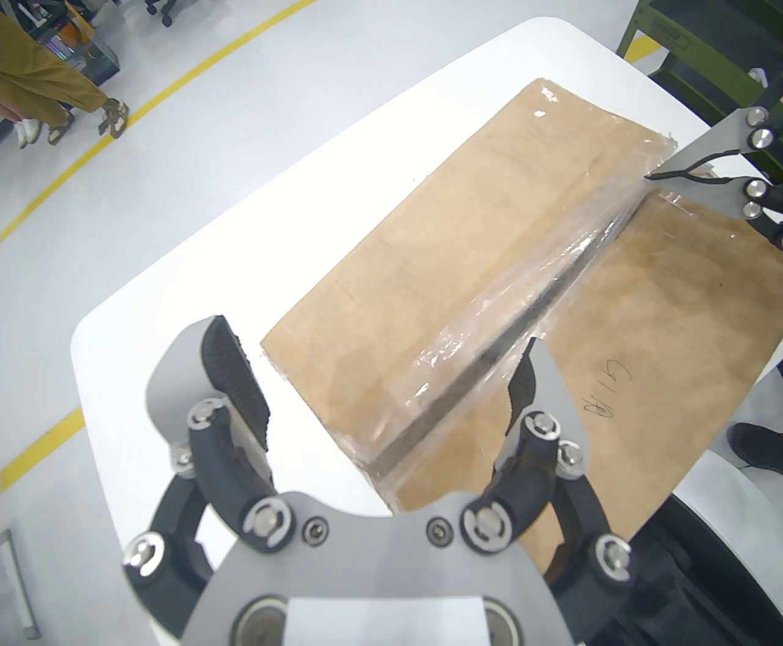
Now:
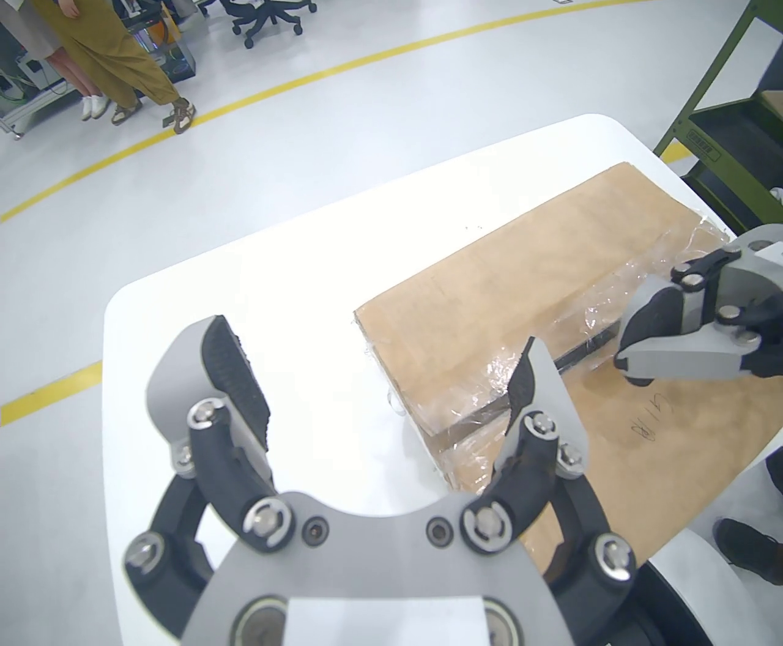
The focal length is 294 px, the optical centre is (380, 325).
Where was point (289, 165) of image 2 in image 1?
[236, 145]
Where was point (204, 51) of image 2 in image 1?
[123, 42]
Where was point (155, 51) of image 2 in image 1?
[73, 56]
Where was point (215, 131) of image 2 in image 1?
[152, 125]
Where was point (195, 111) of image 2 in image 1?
[127, 109]
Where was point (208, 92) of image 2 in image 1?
[136, 85]
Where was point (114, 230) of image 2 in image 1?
[79, 255]
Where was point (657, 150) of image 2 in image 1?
[620, 50]
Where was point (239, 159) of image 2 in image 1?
[184, 151]
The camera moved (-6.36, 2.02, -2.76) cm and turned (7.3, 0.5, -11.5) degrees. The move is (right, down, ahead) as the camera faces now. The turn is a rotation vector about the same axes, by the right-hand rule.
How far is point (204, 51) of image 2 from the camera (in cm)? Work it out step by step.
Match in image 1: (123, 42)
Lens distortion: too large to triangulate
Depth: about 210.7 cm
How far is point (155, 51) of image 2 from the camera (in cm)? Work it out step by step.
Match in image 1: (73, 56)
Lens distortion: too large to triangulate
Depth: about 179.6 cm
